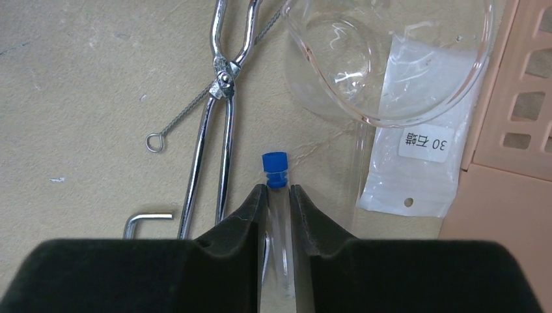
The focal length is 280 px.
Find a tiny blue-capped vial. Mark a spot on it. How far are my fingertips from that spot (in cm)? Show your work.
Where the fingertips would meet: pixel (278, 190), depth: about 15.0 cm
Tiny blue-capped vial: pixel (275, 159), depth: about 14.3 cm
Ahead = object depth - fingertip depth = 14.3 - 15.0 = -0.7 cm
Right of the fingertips: about -0.2 cm
Down from the fingertips: about -1.6 cm
Distance = sqrt(ahead^2 + right^2 + down^2) = sqrt((-0.7)^2 + (-0.2)^2 + (-1.6)^2) = 1.8 cm
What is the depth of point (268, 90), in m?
0.14
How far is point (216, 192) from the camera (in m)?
0.15
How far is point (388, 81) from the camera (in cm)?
15.2
